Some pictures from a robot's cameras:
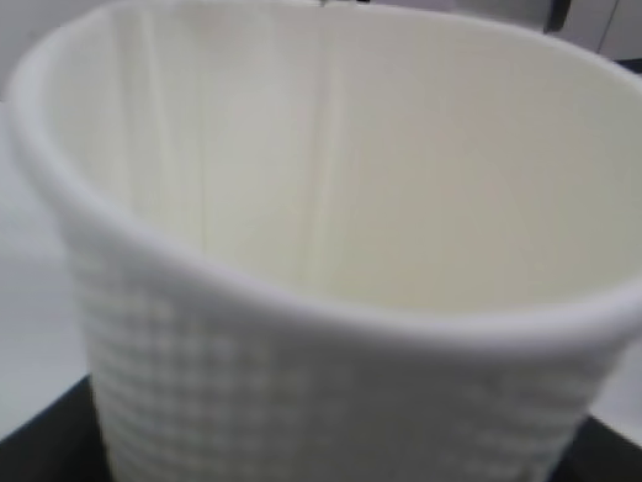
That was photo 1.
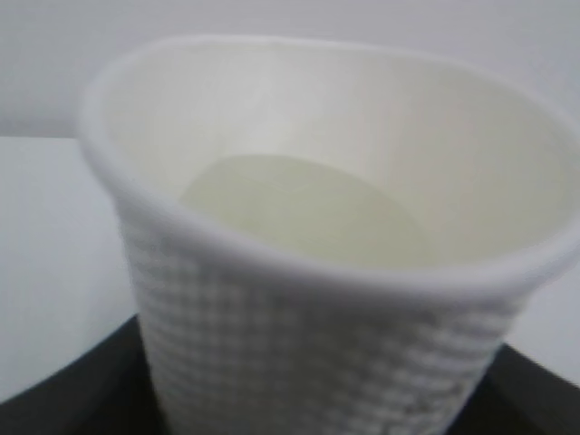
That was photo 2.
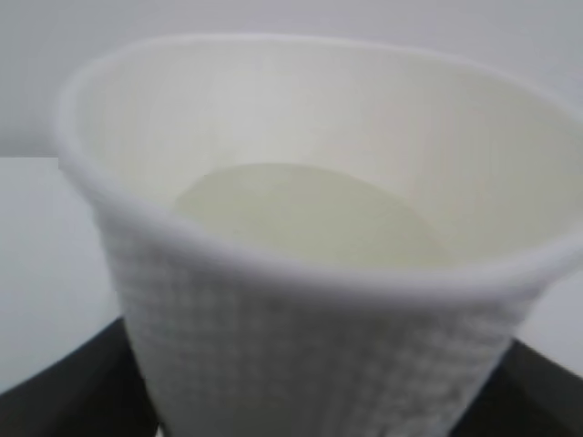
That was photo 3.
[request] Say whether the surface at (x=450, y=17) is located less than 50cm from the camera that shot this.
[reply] yes
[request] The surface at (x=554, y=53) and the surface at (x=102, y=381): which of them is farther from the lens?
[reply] the surface at (x=554, y=53)
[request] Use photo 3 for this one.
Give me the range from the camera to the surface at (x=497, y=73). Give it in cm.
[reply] 29.4cm
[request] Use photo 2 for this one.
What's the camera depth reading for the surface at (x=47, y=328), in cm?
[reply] 17.1cm
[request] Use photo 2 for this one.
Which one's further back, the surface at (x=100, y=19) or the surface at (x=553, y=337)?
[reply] the surface at (x=100, y=19)
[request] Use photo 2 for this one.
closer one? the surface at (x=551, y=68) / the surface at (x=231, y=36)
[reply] the surface at (x=231, y=36)
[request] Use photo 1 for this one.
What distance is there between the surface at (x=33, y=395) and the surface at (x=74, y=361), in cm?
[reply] 2.3cm
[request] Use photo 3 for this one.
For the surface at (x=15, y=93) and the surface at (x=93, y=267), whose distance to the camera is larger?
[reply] the surface at (x=15, y=93)
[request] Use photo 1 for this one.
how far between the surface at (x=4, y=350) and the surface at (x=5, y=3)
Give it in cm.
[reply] 43.8cm
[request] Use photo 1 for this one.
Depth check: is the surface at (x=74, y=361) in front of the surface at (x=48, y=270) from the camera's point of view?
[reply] yes
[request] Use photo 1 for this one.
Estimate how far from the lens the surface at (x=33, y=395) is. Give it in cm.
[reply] 24.4cm
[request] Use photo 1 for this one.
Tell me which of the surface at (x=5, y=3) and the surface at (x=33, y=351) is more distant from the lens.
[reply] the surface at (x=5, y=3)
